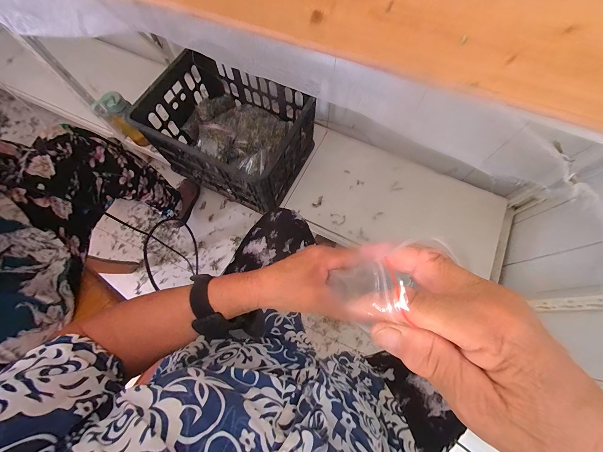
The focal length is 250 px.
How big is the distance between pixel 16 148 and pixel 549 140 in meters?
1.490

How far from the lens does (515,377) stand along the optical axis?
112mm

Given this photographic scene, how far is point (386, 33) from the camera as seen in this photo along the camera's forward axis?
19.6 cm

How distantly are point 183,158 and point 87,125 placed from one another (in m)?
0.678

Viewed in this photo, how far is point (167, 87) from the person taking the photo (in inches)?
32.13

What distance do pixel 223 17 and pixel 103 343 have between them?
0.344 metres

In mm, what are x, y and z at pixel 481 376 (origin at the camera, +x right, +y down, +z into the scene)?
(85, 71, 120)

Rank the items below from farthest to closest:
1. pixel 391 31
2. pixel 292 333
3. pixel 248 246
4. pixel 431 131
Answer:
pixel 431 131, pixel 248 246, pixel 292 333, pixel 391 31

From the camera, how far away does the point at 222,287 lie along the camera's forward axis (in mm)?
267

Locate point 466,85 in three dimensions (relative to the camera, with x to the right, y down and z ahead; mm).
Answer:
(134, -114, 206)

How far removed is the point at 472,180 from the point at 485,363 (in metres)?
1.061

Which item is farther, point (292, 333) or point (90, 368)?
point (292, 333)

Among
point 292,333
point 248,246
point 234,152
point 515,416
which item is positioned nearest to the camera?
point 515,416

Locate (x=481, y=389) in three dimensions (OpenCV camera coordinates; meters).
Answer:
(0.083, 0.076, 0.118)

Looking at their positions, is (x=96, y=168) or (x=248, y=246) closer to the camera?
(x=248, y=246)

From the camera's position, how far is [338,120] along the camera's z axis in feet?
3.425

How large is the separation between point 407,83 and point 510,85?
2.697 ft

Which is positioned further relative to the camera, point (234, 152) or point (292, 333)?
point (234, 152)

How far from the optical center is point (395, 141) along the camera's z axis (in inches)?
40.40

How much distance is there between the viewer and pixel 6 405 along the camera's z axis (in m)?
0.173

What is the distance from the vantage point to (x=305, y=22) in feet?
0.693

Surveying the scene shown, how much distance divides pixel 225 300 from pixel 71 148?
64.0 centimetres

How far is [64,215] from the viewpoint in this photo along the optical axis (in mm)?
519
